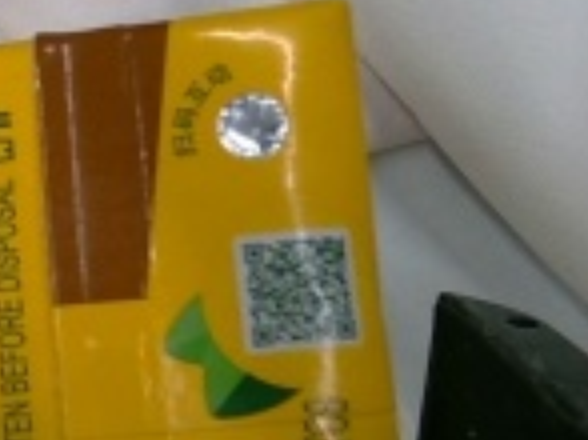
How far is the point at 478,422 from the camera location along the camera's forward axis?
0.297 ft

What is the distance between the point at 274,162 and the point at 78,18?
0.102m

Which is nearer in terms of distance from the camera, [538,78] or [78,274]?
[78,274]

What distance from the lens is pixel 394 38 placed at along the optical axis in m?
0.180

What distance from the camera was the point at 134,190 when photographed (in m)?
0.074

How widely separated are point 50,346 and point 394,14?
0.407 feet

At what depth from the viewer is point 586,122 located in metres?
0.174

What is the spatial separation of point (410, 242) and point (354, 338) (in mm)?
124

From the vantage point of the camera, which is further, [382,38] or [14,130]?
[382,38]

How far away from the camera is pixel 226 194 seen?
0.246 feet

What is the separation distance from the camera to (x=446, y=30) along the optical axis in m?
0.176

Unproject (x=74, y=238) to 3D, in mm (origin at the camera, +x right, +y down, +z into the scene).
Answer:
(-19, 1, 73)

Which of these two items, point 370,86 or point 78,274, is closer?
point 78,274

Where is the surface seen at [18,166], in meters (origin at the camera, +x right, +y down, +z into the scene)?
(-0.024, -0.005, 0.073)

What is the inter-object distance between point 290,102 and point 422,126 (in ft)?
0.402

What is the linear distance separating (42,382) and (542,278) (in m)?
0.148

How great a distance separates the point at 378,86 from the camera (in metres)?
0.190

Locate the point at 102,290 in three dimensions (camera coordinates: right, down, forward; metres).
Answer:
(-0.016, 0.006, 0.072)

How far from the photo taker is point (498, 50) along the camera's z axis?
0.175 meters

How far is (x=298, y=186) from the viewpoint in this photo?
0.076m
